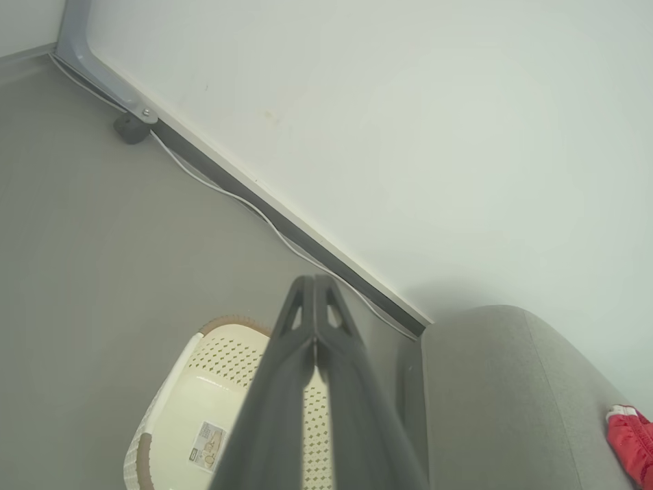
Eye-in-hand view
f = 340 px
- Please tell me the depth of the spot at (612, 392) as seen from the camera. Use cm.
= 62.2
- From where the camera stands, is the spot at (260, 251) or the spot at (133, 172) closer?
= spot at (133, 172)
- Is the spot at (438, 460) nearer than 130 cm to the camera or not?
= Yes
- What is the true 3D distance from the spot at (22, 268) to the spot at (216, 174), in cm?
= 42.8
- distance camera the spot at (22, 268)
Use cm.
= 44.7
